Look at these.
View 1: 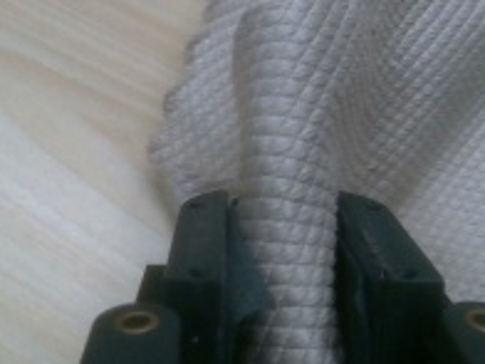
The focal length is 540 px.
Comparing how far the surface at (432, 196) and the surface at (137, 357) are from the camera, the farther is the surface at (432, 196).
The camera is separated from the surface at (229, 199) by 9.5 cm.
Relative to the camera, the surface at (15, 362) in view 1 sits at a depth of 10.9 cm.
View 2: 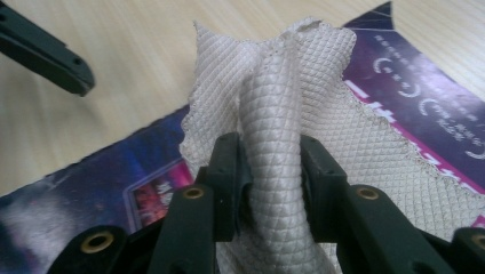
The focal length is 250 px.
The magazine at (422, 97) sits 13.8 cm from the camera.
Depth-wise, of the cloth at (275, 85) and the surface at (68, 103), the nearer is the cloth at (275, 85).
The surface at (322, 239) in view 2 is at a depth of 7.3 cm.
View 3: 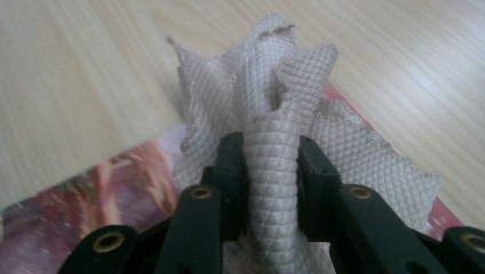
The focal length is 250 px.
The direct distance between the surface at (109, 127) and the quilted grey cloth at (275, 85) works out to 8.4 cm.
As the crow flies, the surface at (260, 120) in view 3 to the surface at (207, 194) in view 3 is 2.7 cm.
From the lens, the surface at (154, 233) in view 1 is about 12.6 cm away.
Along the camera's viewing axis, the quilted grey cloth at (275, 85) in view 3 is 9.7 cm out.
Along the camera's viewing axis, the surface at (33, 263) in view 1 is 11.9 cm out.
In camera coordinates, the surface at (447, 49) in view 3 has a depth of 17.8 cm.
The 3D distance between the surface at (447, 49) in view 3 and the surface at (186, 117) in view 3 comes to 19.5 cm.
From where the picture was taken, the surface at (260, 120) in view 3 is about 7.7 cm away.
